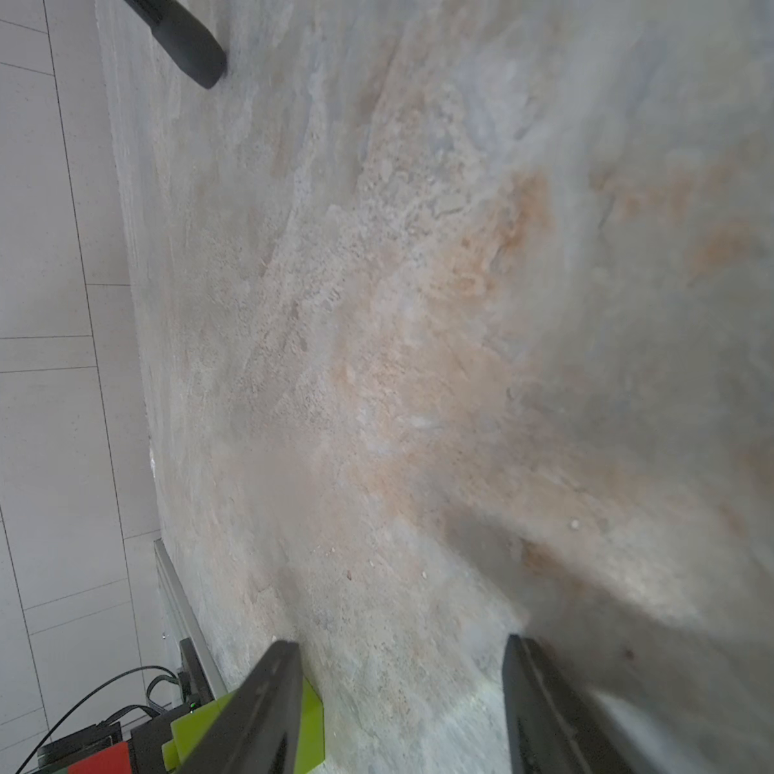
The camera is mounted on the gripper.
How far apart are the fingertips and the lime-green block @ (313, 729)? My estimate: 5.5 in.
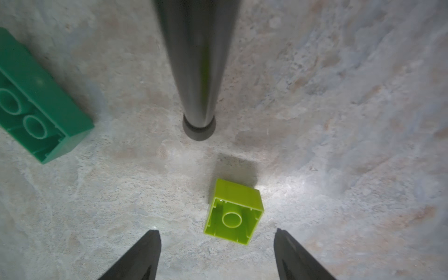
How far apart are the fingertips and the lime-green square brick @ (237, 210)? My estimate: 0.7 in.
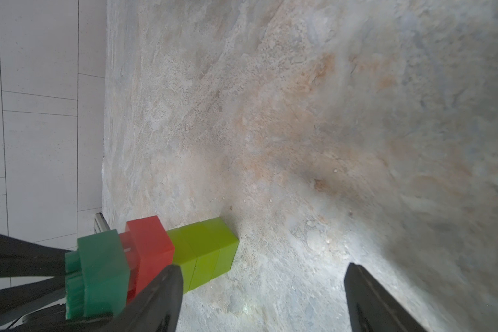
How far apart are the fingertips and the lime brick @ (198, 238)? My estimate: 3.7 in.
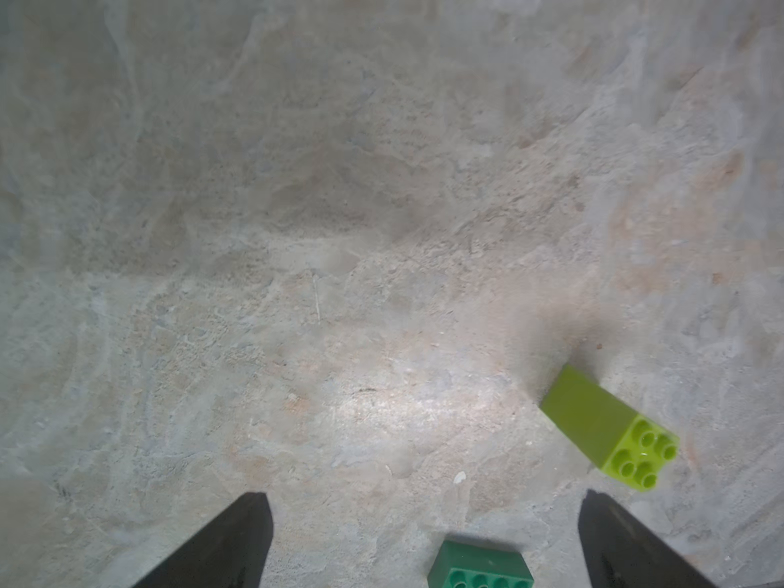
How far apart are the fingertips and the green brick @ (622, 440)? My estimate: 4.2 in.
